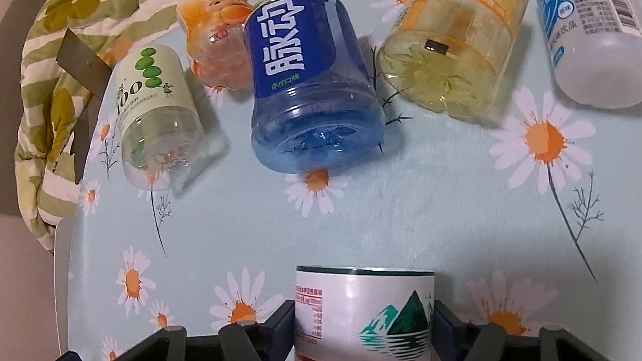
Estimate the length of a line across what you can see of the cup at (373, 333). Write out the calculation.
True span ≈ 4.9 cm
Opposite edges: (295, 332), (430, 334)
Span in the image = √((430 − 295)² + (334 − 332)²) = 135 px
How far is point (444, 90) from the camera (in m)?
0.144
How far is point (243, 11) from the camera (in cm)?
16.4
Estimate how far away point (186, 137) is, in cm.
19.9
